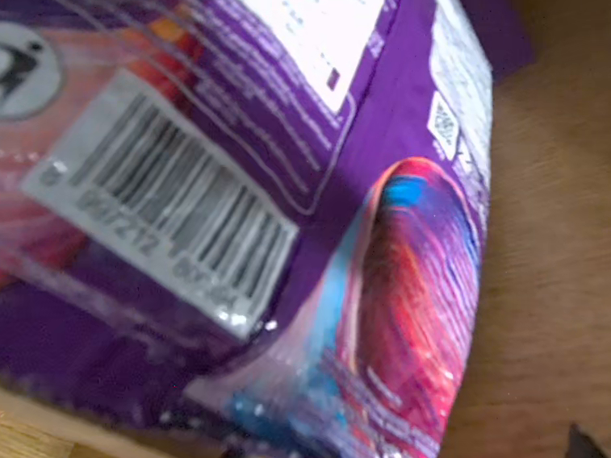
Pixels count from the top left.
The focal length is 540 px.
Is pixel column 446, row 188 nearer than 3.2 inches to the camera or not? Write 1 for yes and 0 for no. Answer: 0
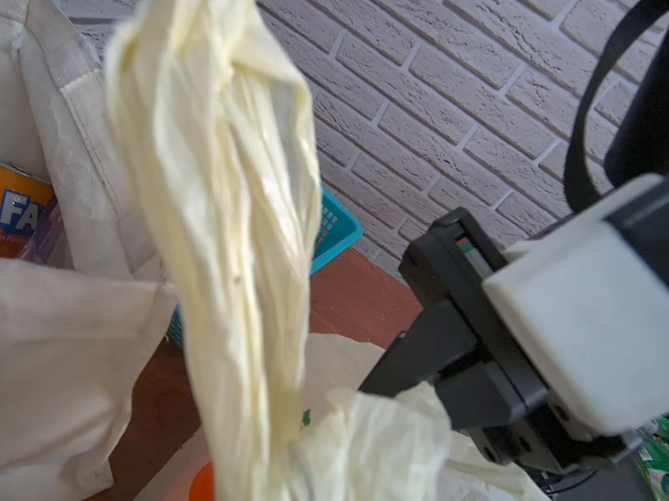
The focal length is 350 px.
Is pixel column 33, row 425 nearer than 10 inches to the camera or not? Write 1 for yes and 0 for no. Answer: 1
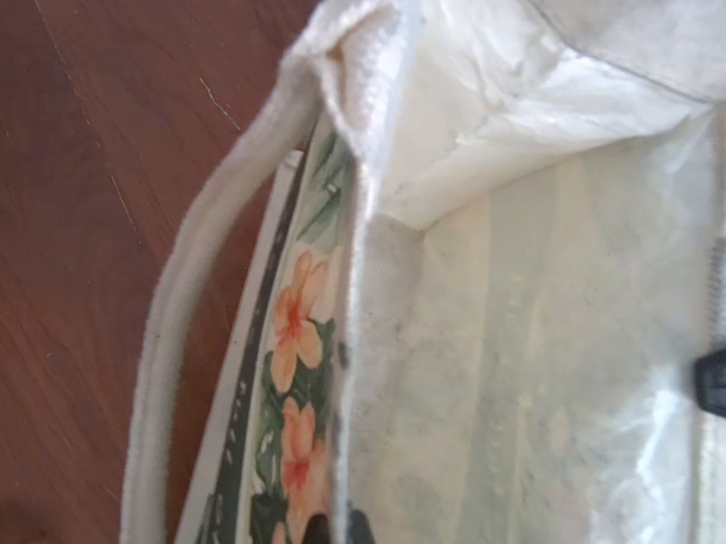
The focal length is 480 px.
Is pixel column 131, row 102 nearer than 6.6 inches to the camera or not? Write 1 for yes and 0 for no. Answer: 0
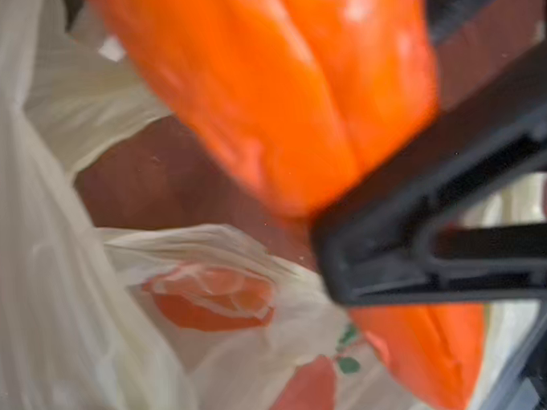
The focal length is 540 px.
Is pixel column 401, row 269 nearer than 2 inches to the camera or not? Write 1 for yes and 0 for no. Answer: 0
